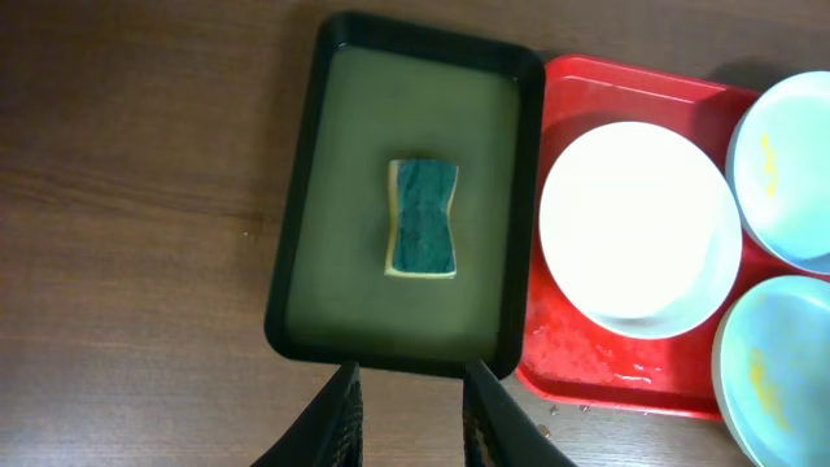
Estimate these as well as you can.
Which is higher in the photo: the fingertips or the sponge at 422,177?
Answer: The sponge at 422,177 is higher in the photo.
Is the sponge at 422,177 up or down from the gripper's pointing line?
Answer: In the end effector's frame, the vertical direction toward the sponge at 422,177 is down.
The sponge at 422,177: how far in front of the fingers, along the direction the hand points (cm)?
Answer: Roughly 24.5 centimeters ahead of the tips.
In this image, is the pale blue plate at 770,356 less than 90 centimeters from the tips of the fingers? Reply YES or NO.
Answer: YES
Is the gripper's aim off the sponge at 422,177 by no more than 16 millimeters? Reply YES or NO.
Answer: NO
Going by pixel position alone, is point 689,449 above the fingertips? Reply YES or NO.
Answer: NO.
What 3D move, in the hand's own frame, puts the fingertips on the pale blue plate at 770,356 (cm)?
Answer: Shift 31.7 centimeters to the right, 18.9 centimeters down and 21.6 centimeters forward.
